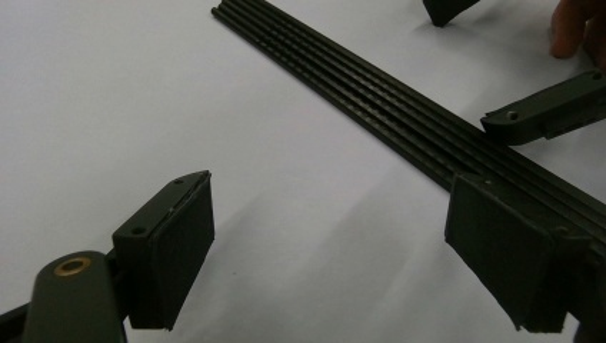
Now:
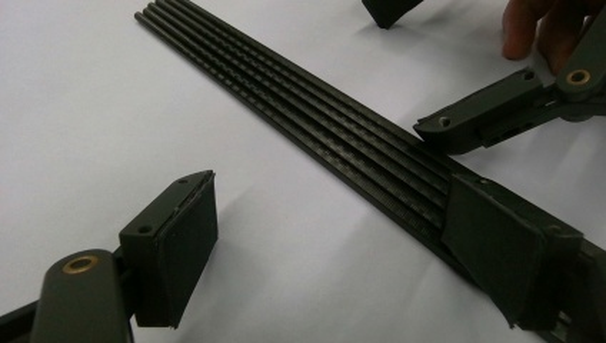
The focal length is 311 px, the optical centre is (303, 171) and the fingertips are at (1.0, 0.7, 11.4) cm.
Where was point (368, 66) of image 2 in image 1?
[427, 62]
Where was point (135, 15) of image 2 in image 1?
[211, 10]
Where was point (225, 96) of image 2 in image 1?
[290, 83]
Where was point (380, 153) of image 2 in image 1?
[446, 142]
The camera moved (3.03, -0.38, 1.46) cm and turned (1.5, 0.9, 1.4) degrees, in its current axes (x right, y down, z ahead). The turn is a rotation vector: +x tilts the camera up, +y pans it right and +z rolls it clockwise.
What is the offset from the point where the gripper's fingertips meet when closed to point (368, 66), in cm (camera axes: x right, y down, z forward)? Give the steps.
Match in image 1: (427, 62)
Lens distortion: small
Corrected for the turn = (427, 62) rotated by (-1.5, -0.9, -1.4) degrees = (418, 69)
Disparity in x = 418 - 368 = 50 px
Pixels from centre = 418 - 303 = 115 px
Depth = (focal length * move right - pixels from centre * move ahead) / disparity = (311 * 3.03 - 115 * 1.46) / 50 = (942.33 - 167.9) / 50 = 774.43 / 50 = 15.5 cm
Right of the camera = (x - centre x) * depth / focal length = (368 - 303) * 15.5 / 311 = 3.2 cm
Down from the camera = (y - centre y) * depth / focal length = (66 - 171) * 15.5 / 311 = -5.2 cm
From the fingertips = (right, down, depth) - fingertips = (3.2, -5.2, 15.5) - (1.0, 0.7, 11.4) = (2.2, -5.9, 4.1) cm
Is that point where the fingertips would close? no
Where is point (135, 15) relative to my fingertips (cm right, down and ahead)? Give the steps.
Match in image 1: (211, 10)
Lens distortion: small
Corrected for the turn = (211, 10) rotated by (-1.5, -0.9, -1.4) degrees = (203, 22)
Disparity in x = 203 - 135 = 68 px
Pixels from centre = 203 - 303 = -100 px
Depth = (focal length * move right - pixels from centre * move ahead) / disparity = (311 * 3.03 - (-100) * 1.46) / 68 = (942.33 - (-146)) / 68 = 1088.33 / 68 = 16.0 cm
Right of the camera ~ -8.7 cm
Down from the camera ~ -8.2 cm
From the fingertips = (right, down, depth) - fingertips = (-8.7, -8.2, 16.0) - (1.0, 0.7, 11.4) = (-9.7, -8.9, 4.6) cm
Is that point where the fingertips would close? no
